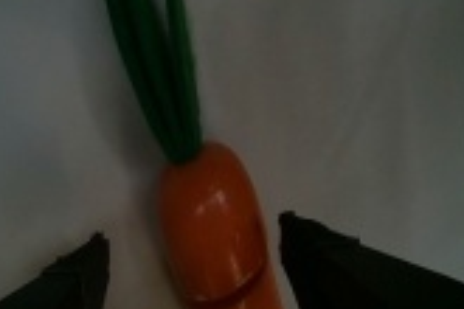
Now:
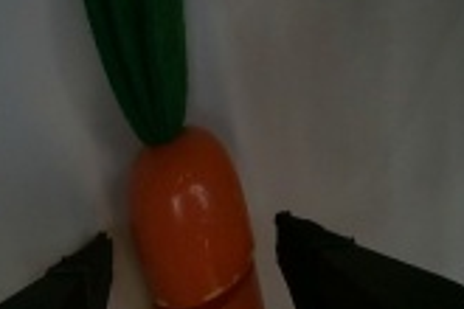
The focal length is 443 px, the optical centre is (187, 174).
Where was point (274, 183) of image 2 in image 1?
[273, 185]
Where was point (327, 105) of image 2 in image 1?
[319, 111]
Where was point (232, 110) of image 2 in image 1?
[234, 122]
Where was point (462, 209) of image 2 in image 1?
[441, 194]
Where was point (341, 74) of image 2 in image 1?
[330, 82]
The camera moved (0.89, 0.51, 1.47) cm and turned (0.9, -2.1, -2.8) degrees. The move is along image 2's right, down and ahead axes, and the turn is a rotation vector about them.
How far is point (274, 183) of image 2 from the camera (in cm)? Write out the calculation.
Same point in image 1: (273, 185)
Lens distortion: small
Without the rotation = (273, 185) rotated by (-0.9, 2.1, 2.8) degrees = (289, 197)
Disparity in x = 289 - 274 = 15 px
Pixels from centre = 289 - 187 = 102 px
Depth = (focal length * move right - pixels from centre * move ahead) / disparity = (443 * 0.89 - 102 * 1.47) / 15 = (394.27 - 149.94) / 15 = 244.33 / 15 = 16.3 cm
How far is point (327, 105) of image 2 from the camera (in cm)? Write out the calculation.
Same point in image 1: (319, 111)
Lens distortion: small, but non-square pixels can throw off triangulation
Depth by eye: about 15.8 cm
